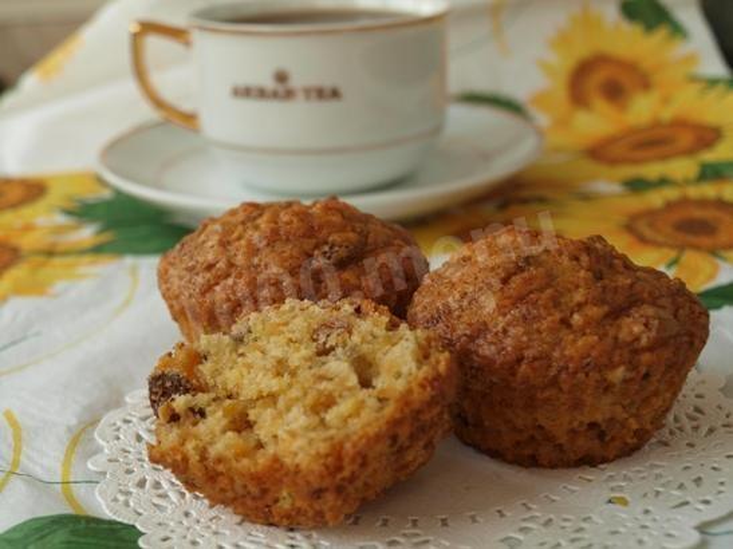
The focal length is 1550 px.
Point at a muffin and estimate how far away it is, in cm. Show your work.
Position in the image: (302, 410)
Opposite edges: (157, 434), (454, 383)
Size in the image = sqrt((454 - 157)^2 + (434 - 383)^2) = 301 px
Actual size ≈ 6.7 cm
Depth = focal length * actual size / size in the image = 1550 * 6.7 / 301 = 34.5 cm
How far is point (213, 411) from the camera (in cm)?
35.1
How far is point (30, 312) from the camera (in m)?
0.454
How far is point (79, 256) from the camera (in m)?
0.503
